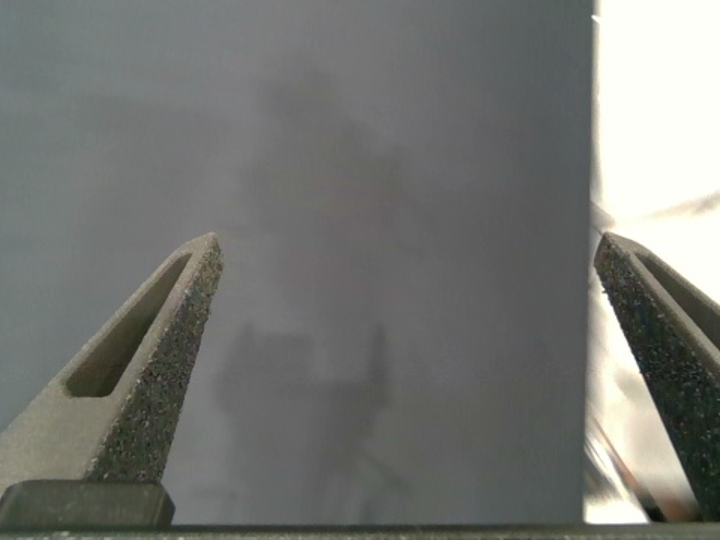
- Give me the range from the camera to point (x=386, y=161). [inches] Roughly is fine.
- 16 inches
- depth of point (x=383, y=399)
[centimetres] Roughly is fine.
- 39 centimetres
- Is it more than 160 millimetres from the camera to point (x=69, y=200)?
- Yes
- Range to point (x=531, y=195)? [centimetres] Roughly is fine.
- 43 centimetres
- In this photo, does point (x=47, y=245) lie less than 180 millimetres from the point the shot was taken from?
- No
